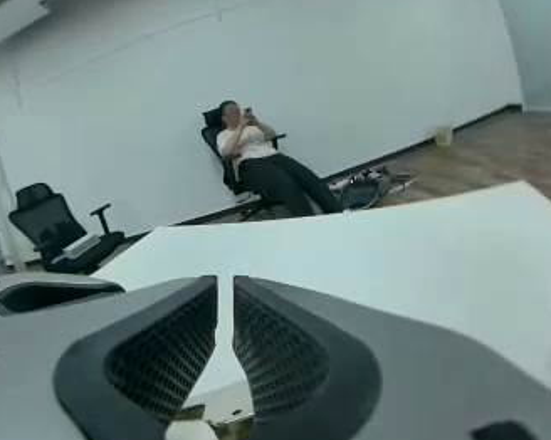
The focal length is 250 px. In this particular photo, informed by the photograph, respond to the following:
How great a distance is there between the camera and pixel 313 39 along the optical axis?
7.081 feet

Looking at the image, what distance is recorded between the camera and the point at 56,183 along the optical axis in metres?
2.132

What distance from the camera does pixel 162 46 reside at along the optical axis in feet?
6.133

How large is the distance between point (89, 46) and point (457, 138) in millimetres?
4379

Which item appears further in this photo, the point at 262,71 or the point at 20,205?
the point at 262,71

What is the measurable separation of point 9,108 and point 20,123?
263mm

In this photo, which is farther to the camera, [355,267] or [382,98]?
[382,98]

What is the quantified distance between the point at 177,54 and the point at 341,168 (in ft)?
6.919

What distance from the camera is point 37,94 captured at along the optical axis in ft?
5.633

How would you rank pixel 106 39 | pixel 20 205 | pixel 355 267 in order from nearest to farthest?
pixel 355 267, pixel 20 205, pixel 106 39

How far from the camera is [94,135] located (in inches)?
80.40

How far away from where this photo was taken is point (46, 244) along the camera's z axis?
125.4 centimetres

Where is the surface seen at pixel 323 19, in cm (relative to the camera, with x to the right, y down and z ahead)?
(59.5, -199.8, 209.6)

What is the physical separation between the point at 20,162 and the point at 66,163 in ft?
2.150

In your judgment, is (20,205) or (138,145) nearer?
(20,205)

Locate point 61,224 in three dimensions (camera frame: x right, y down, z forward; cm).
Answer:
(-168.3, 13.7, 162.5)

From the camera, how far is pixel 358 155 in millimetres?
2747

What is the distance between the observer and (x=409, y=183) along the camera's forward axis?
232.5 cm

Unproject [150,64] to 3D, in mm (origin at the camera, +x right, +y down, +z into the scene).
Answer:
(-1185, -1462, 1912)

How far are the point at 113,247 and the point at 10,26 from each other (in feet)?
8.266

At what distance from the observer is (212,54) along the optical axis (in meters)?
2.015

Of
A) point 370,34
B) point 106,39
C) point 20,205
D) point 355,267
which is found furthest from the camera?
point 370,34

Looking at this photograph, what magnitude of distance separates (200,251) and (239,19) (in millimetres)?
2405
